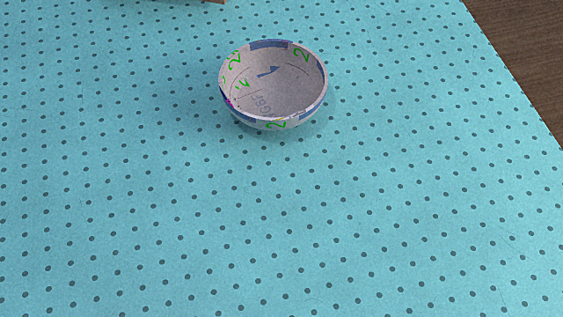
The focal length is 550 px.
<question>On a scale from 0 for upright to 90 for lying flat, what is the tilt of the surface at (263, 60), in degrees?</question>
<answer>29</answer>
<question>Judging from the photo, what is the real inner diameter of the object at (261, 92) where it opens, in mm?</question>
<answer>76</answer>
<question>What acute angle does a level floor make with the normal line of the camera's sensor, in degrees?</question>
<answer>56</answer>
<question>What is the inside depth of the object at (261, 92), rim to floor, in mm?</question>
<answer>24</answer>
